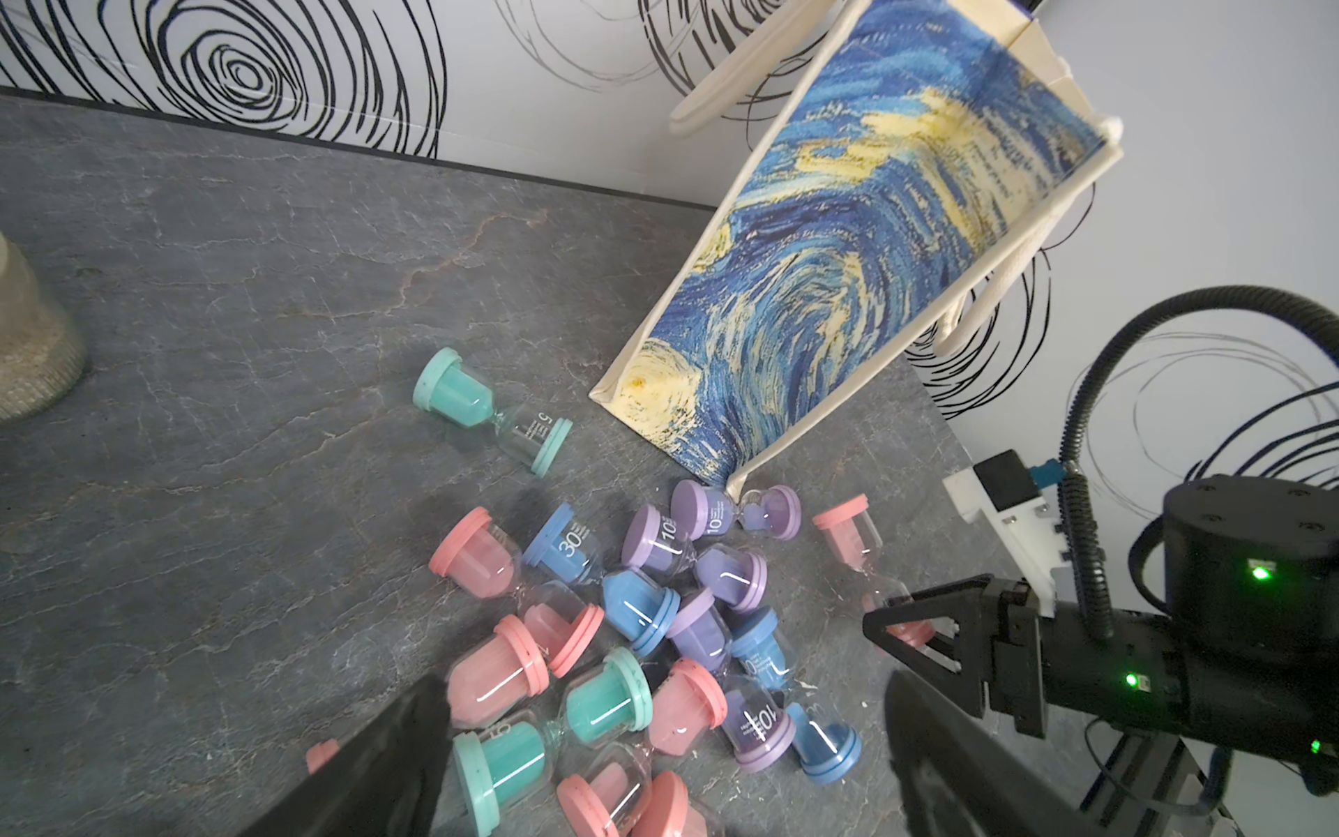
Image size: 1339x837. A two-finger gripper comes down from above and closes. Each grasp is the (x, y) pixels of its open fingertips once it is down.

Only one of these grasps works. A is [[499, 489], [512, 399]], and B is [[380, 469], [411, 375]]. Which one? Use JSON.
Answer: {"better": "A", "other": "off_balance"}

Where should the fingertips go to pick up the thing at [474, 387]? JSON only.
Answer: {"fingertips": [[456, 450], [507, 395]]}

